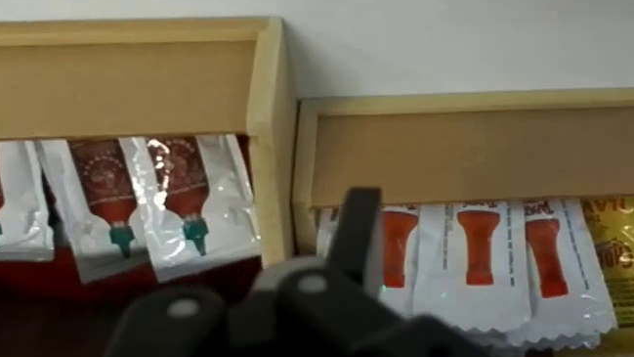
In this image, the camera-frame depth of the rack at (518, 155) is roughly 256 mm.
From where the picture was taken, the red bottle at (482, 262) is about 241 mm away.
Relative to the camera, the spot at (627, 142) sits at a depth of 253 mm.
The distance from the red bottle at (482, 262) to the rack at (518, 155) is 44 mm.
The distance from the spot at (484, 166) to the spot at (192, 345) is 170 mm.
